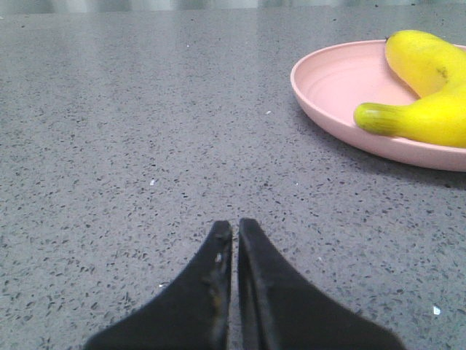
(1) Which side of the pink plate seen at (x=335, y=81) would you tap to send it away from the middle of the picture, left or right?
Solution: Left.
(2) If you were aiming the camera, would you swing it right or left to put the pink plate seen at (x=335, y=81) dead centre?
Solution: Right.
